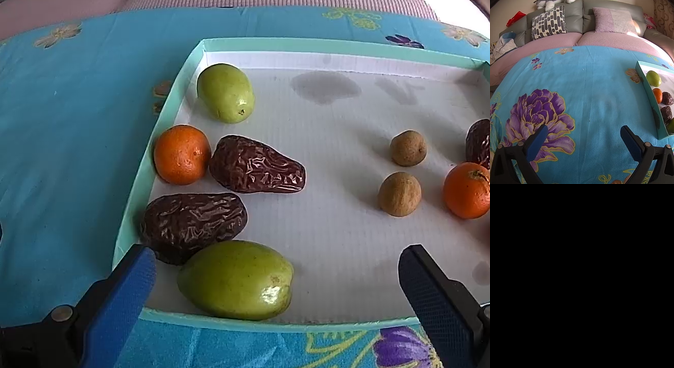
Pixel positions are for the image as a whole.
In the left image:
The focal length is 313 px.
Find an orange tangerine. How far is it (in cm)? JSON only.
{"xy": [181, 155], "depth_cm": 17.6}
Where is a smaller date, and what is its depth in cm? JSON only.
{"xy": [487, 143], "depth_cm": 18.8}
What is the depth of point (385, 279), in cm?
15.5
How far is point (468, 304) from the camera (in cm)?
6.9
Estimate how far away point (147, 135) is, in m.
0.228
